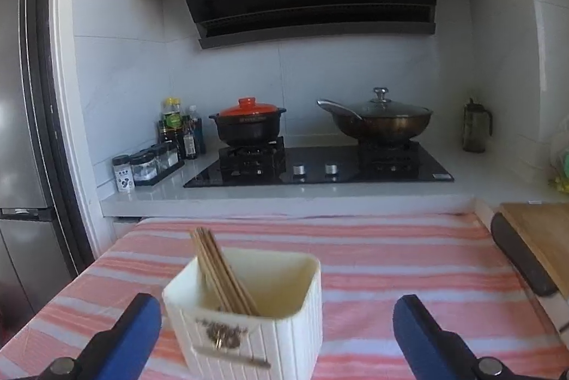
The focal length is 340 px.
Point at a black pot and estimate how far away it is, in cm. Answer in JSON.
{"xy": [255, 129], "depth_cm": 101.1}
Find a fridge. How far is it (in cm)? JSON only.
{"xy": [25, 254], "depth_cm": 102.3}
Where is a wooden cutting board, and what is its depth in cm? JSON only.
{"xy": [561, 225], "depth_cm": 46.3}
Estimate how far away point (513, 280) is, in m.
0.465
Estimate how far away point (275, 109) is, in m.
1.031
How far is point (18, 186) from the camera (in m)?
0.905
